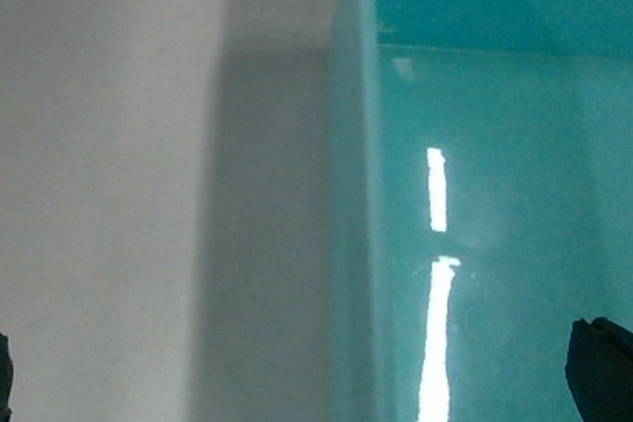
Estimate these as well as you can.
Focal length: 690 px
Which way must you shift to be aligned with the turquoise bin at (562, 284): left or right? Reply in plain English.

To grasp the turquoise bin at (562, 284), the jaws have to slide right.

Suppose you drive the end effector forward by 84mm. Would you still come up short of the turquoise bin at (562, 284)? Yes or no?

Yes.

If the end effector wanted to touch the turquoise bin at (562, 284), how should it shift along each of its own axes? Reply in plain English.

Measured from the fingertips in the tool frame, the turquoise bin at (562, 284) lies 103mm right, 72mm down and 108mm forward.

